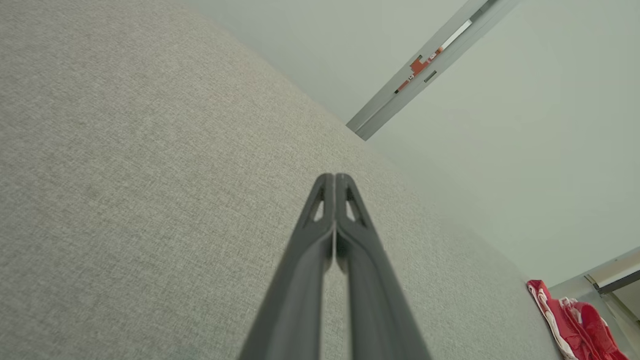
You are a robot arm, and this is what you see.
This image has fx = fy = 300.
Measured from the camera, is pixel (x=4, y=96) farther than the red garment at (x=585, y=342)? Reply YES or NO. NO
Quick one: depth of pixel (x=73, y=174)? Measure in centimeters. 17.2 cm
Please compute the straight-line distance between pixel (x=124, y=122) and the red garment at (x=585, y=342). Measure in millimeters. 721 mm
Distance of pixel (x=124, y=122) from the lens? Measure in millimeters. 213 mm
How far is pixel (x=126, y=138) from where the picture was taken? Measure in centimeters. 20.7 cm
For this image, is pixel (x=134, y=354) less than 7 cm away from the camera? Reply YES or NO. NO
